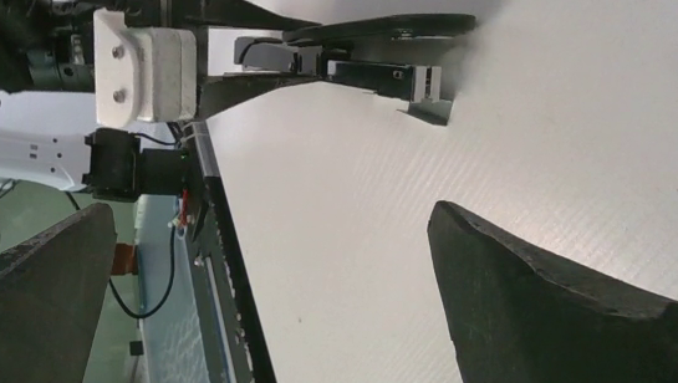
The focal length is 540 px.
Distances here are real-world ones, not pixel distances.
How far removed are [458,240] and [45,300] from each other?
9.1 cm

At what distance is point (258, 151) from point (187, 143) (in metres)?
0.249

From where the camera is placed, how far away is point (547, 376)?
0.305 ft

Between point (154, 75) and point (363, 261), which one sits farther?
point (363, 261)

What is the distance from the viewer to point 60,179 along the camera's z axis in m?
0.581

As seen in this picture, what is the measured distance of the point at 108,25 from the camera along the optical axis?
0.220m

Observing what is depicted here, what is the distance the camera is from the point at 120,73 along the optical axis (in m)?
0.224

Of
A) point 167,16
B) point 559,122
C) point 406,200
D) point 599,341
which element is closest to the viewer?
point 599,341

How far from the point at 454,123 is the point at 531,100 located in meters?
0.045

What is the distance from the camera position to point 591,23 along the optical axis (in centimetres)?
19.7

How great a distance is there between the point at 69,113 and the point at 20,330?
932mm

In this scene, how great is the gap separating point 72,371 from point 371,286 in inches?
8.54

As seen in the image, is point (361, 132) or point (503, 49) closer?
point (503, 49)

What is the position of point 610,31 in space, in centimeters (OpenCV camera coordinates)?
(9.2, -5.5, 19.1)

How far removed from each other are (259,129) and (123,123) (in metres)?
0.264

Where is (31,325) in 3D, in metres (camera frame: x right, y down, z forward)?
(-0.056, 0.024, 0.093)

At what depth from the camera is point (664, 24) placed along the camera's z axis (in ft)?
0.574

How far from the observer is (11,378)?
3.41 inches

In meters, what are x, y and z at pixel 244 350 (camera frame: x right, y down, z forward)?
(-0.090, 0.147, 0.503)

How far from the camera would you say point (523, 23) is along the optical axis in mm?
224

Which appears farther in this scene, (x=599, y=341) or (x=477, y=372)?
(x=477, y=372)

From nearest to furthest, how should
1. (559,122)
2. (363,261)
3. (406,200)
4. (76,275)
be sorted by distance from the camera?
(76,275), (559,122), (406,200), (363,261)

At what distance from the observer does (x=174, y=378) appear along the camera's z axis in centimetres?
73.2
